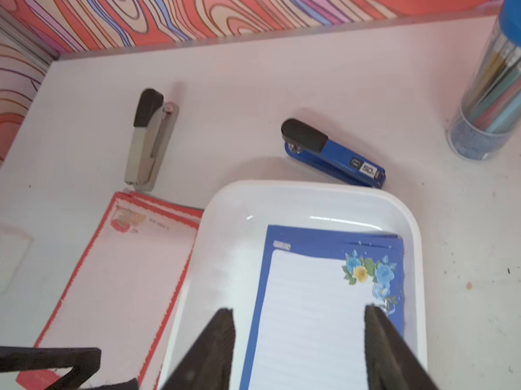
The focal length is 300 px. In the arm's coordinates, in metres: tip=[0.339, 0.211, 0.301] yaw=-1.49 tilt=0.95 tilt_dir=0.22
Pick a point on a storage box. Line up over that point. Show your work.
Storage box: pixel (305, 189)
Spot straight below the gripper: (350, 320)
Gap right in the picture ~ -0.042 m
Gap up in the picture ~ 0.131 m
Picture right, in the arm's axes = (cos(yaw), sin(yaw)) = (cos(-1.49), sin(-1.49)) = (0.081, -0.997)
Picture up, in the arm's axes = (-sin(yaw), cos(yaw)) = (0.997, 0.081)
Move = gap right * picture right + gap up * picture up = -0.042 * (0.081, -0.997) + 0.131 * (0.997, 0.081) = (0.127, 0.052) m
Target = tip + move = (0.339, 0.211) + (0.127, 0.052) = (0.466, 0.263) m
Distance to move = sqrt(0.127**2 + 0.052**2) = 0.137 m
Lined up to begin with (within 0.02 m)? 0.137 >= 0.02, so no
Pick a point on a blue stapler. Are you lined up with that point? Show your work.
Blue stapler: pixel (331, 159)
Spot straight below the gripper: (350, 320)
Gap right in the picture ~ -0.010 m
Gap up in the picture ~ 0.176 m
Picture right, in the arm's axes = (cos(yaw), sin(yaw)) = (cos(-1.49), sin(-1.49)) = (0.081, -0.997)
Picture up, in the arm's axes = (-sin(yaw), cos(yaw)) = (0.997, 0.081)
Move = gap right * picture right + gap up * picture up = -0.010 * (0.081, -0.997) + 0.176 * (0.997, 0.081) = (0.175, 0.024) m
Target = tip + move = (0.339, 0.211) + (0.175, 0.024) = (0.514, 0.235) m
Distance to move = sqrt(0.175**2 + 0.024**2) = 0.177 m
Lined up (within 0.02 m)? 0.177 >= 0.02, so no
